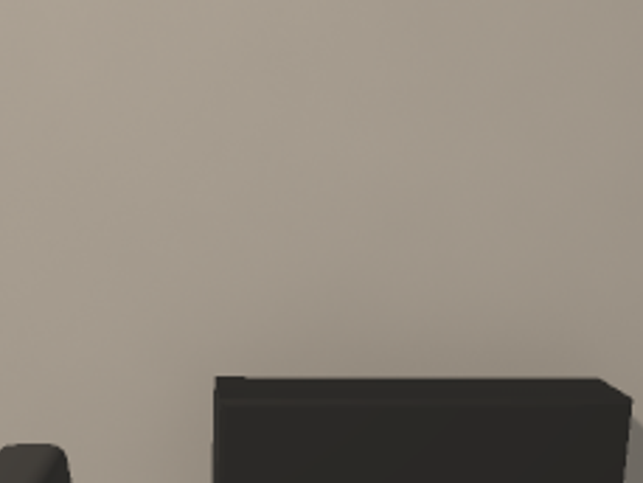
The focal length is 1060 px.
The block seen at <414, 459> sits 18.8 centimeters from the camera.
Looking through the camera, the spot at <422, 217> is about 20.1 centimeters away.
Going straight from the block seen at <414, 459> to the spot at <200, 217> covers 5.8 centimeters.
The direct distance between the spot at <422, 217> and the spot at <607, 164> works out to 3.9 centimeters.
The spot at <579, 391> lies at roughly 19.8 centimeters from the camera.
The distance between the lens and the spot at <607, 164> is 20.5 centimeters.
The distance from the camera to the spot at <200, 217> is 19.4 centimeters.
